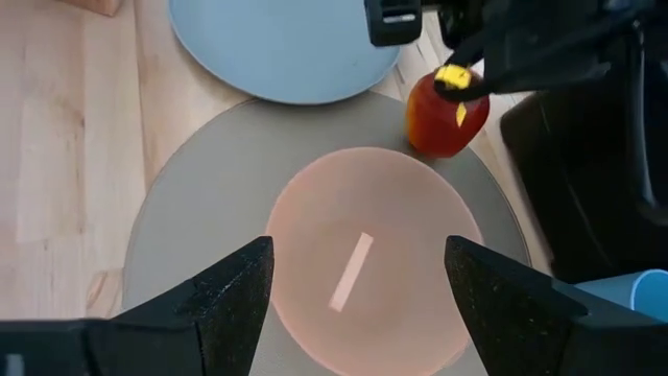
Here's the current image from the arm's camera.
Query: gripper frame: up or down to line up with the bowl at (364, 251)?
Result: down
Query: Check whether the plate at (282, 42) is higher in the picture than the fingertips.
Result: yes
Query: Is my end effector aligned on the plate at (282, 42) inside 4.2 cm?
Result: no
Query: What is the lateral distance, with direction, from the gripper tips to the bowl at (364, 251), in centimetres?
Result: 2.0 cm to the right
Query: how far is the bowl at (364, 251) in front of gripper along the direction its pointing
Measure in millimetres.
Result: 175 mm
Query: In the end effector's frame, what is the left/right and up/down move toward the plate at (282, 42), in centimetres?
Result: 6.6 cm to the left, then 7.8 cm up
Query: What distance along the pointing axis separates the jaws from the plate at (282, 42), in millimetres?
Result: 316 mm
